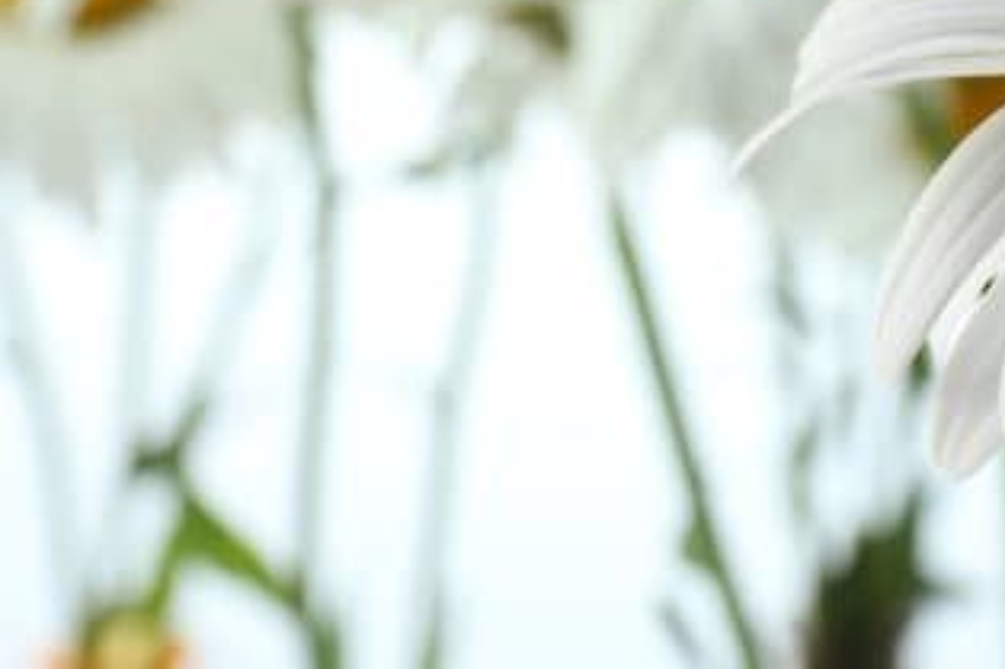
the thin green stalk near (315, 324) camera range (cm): 37.8
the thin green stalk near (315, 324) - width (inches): 0.1
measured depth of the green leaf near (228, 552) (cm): 35.6
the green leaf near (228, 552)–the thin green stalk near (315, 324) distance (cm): 3.0
